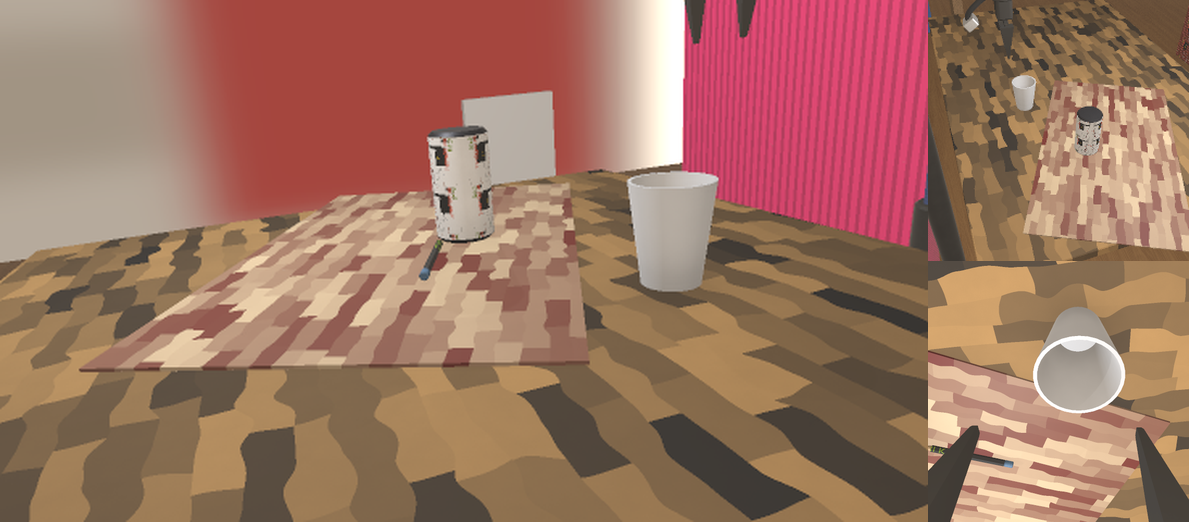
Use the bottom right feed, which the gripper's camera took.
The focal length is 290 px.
depth at the pencil at (975, 457)	15.7 inches.
Distance (the cup at (1078, 364), the spot at (1049, 388))	2.3 inches.
the cup at (1078, 364) range from camera	11.3 inches.
which nearer the spot at (1053, 403) vs the spot at (946, 430)	The spot at (1053, 403).
the spot at (1060, 512) camera distance	19.1 inches.
range the spot at (1000, 274) to the pencil at (975, 457)	9.7 inches.
depth of the spot at (1000, 274)	10.4 inches.
